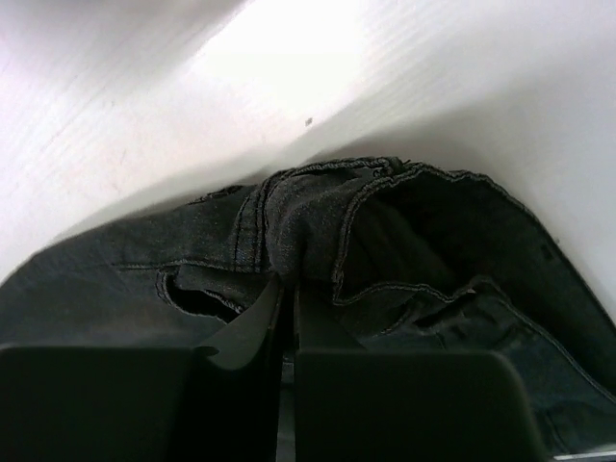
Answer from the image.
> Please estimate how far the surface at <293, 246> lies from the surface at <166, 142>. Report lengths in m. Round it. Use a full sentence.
As the crow flies, the surface at <293, 246> to the surface at <166, 142> is 0.13 m.
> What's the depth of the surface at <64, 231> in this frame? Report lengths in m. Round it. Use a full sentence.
From the viewpoint of this photo, the surface at <64, 231> is 0.29 m away.
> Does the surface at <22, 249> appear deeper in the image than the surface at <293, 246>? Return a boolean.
true
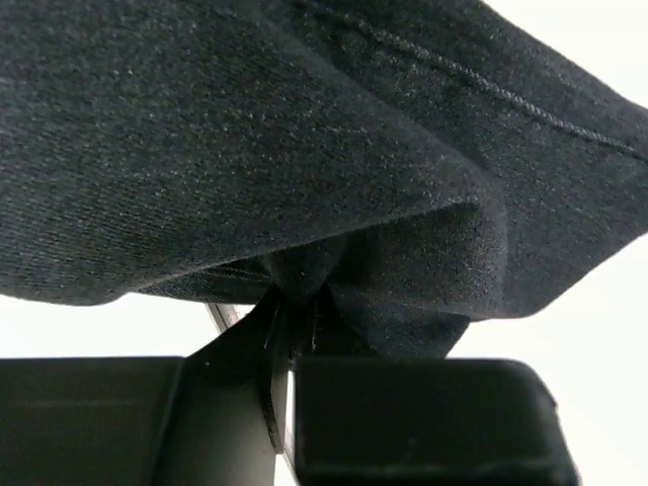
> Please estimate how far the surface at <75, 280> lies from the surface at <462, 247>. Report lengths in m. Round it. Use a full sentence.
As the crow flies, the surface at <75, 280> to the surface at <462, 247> is 0.09 m.
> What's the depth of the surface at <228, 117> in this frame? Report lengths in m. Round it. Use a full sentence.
From the viewpoint of this photo, the surface at <228, 117> is 0.07 m away.
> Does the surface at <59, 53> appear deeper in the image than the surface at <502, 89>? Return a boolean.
false
